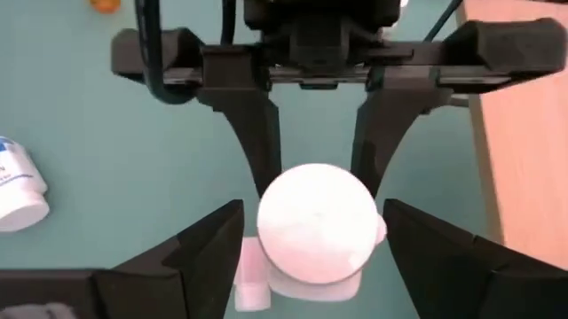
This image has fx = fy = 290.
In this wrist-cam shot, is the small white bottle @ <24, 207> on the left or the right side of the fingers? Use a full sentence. The lateral correction needed for the small white bottle @ <24, 207> is to the left.
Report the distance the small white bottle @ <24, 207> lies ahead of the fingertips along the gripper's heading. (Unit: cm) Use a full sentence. The gripper's remaining advance to be level with the small white bottle @ <24, 207> is 13.1 cm.
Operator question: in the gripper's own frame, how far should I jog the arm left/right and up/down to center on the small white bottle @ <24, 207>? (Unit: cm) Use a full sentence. Aligning the claw with the small white bottle @ <24, 207> in the end effector's frame takes 24.8 cm left and 7.5 cm down.
